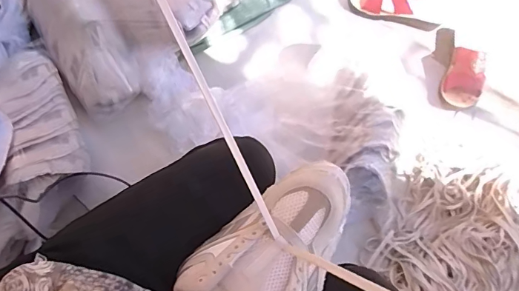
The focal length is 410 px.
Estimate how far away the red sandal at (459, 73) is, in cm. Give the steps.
Opposite edges: (454, 30), (454, 108)
True size ≈ 17.7 cm
Apparent size = 108 - 30 = 78 px
Depth = focal length × true size / apparent size = 410 × 17.7 / 78 = 93.0 cm
